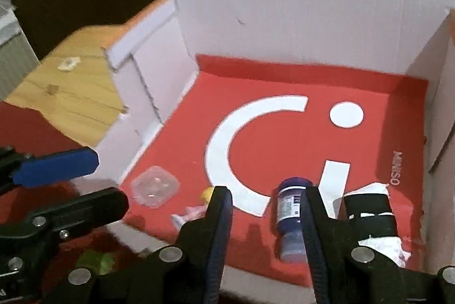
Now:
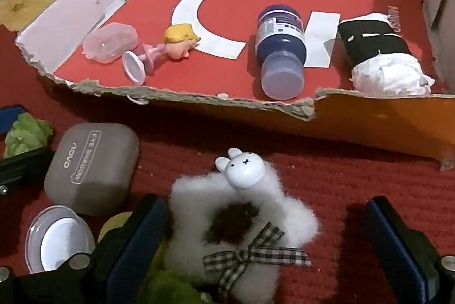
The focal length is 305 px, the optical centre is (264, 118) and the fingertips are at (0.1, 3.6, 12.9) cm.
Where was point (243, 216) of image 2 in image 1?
out of view
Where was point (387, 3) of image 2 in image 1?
[393, 147]
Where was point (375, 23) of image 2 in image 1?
[374, 197]
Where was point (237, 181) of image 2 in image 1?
out of view
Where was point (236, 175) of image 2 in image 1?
out of view
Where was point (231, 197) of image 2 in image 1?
out of view
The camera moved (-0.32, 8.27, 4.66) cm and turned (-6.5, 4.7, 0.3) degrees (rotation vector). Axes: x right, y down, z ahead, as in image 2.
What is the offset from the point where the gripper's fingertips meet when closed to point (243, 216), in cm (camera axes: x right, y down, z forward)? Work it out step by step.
Match in image 1: out of view, so can't triangulate
Estimated depth ≈ 11.4 cm
Right of the camera = (x - centre x) × depth / focal length = (243 - 264) × 11.4 / 305 = -0.8 cm
Down from the camera = (y - centre y) × depth / focal length = (216 - 118) × 11.4 / 305 = 3.7 cm
From the fingertips = (right, down, depth) - fingertips = (-0.8, 3.7, 11.4) - (0.1, 3.6, 12.9) = (-0.9, 0.1, -1.5) cm
Between the fingers? yes
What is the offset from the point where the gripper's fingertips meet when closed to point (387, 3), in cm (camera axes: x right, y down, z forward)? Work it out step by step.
Match in image 1: (393, 147)
Lens distortion: too large to triangulate
Estimated depth ≈ 20.0 cm
Right of the camera ≈ 9.1 cm
Down from the camera ≈ -8.5 cm
From the fingertips = (right, down, depth) - fingertips = (9.1, -8.5, 20.0) - (0.1, 3.6, 12.9) = (9.0, -12.1, 7.1) cm
Between the fingers? no
